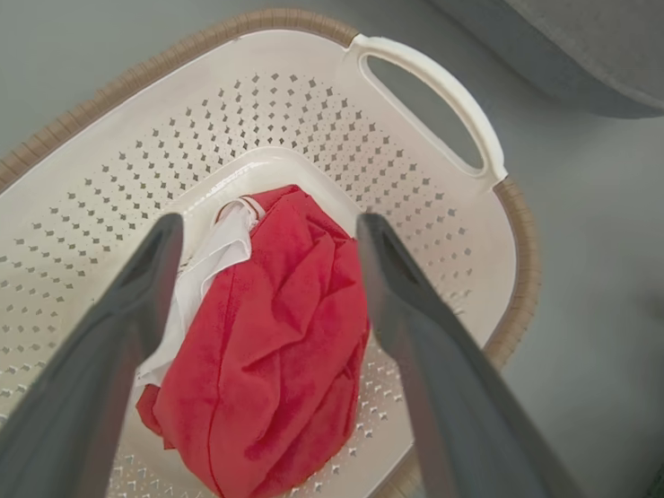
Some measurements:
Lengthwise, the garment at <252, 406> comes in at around 17.7 cm.
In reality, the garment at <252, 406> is 10.6 cm wide.
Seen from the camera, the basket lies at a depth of 31.6 cm.
